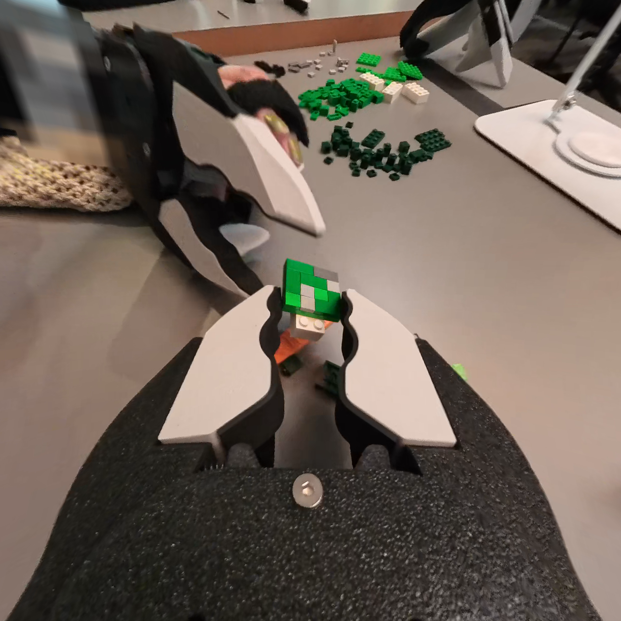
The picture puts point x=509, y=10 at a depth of 1542 mm.
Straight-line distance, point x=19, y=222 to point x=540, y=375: 410 mm.
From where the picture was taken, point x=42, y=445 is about 139 mm away.
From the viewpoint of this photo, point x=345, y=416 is 72 mm away.
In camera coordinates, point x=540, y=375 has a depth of 167 mm.
